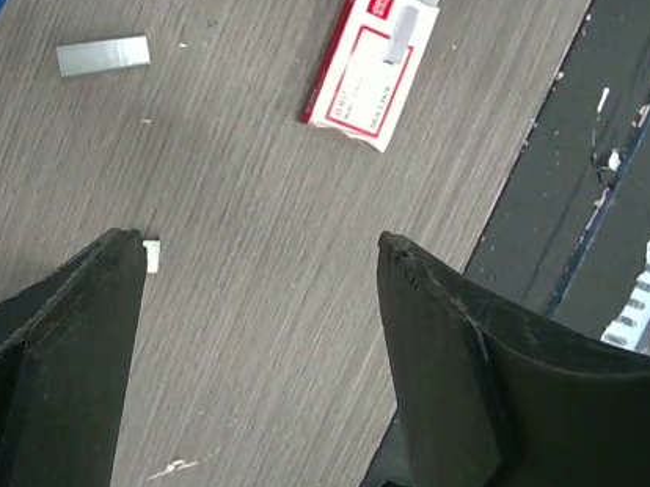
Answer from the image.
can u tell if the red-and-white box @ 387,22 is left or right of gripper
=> right
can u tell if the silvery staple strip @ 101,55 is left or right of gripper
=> left
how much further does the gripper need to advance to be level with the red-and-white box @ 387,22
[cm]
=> around 13.2 centimetres
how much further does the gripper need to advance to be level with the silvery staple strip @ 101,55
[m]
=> around 0.111 metres
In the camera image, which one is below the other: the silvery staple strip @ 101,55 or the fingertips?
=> the fingertips
